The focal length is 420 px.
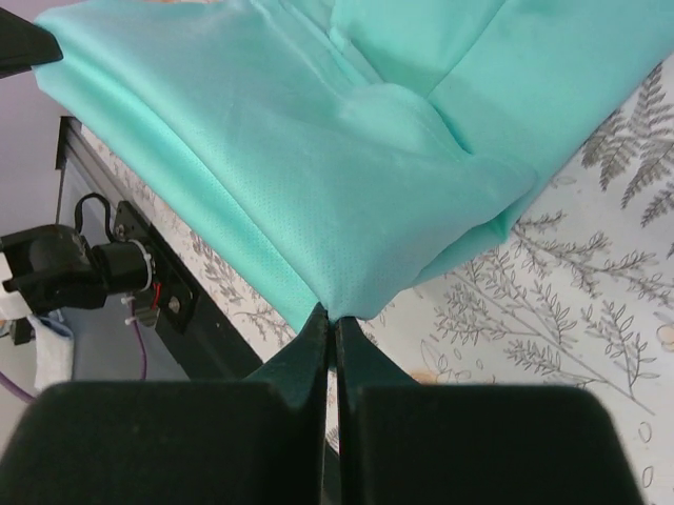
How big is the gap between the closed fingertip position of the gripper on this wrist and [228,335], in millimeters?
320

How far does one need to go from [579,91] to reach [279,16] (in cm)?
18.9

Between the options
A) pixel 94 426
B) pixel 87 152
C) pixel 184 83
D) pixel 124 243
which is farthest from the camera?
pixel 87 152

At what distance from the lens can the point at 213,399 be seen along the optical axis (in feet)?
0.109

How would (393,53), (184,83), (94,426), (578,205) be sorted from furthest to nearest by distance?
(393,53)
(578,205)
(184,83)
(94,426)

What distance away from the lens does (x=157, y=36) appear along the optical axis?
20.8 cm

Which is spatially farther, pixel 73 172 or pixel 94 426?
pixel 73 172

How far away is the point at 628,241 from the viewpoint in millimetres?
209

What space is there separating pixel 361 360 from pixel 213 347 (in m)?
0.406

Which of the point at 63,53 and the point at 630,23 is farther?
the point at 63,53

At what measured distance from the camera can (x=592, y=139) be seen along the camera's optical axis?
21.3cm

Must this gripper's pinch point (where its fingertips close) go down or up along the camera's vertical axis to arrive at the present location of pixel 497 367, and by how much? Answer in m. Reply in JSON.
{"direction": "down", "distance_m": 0.051}

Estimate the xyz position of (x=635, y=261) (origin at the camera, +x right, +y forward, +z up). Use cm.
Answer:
(15.1, 20.8, -0.2)

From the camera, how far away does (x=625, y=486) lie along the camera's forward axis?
1.14 inches

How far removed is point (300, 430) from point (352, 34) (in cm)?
28.2

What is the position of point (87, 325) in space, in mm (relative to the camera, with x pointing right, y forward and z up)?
(-427, 702, -117)

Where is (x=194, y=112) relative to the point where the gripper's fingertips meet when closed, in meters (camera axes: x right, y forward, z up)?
(-0.061, 0.029, 0.082)

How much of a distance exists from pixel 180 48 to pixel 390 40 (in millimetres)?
131

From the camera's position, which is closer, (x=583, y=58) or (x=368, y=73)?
(x=583, y=58)

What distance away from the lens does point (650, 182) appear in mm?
200

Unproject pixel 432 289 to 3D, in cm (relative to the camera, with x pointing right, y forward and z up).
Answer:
(6.5, 28.2, -2.2)

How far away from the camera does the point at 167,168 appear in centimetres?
18.5

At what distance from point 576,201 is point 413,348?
143 millimetres

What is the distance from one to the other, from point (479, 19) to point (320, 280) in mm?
190

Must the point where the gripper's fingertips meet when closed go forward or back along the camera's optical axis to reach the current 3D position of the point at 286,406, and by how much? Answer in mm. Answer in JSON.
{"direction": "back", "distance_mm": 108}

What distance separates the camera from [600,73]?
7.94 inches

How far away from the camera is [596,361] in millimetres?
224
